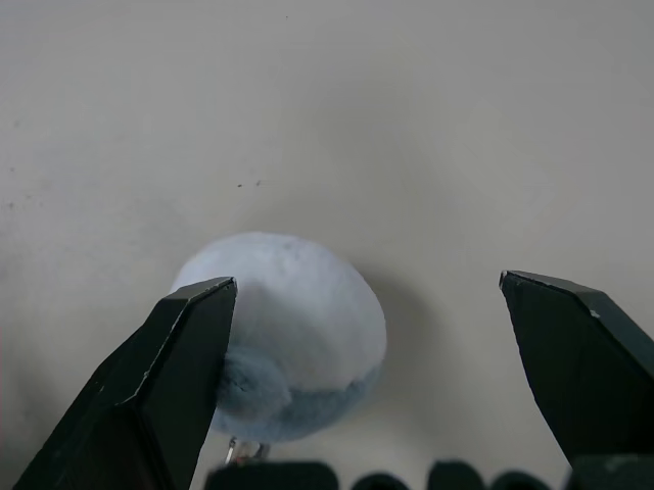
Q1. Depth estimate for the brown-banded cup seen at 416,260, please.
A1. No brown-banded cup in view, so I can't say.

Q2. I'm checking: the point at 126,354 further than 100 mm from the camera?
A2. Nope

Q3. Where in the image do you see the small white-grey fluffy ball, and how far from the camera (in mm)?
A3. 281,337, 105 mm

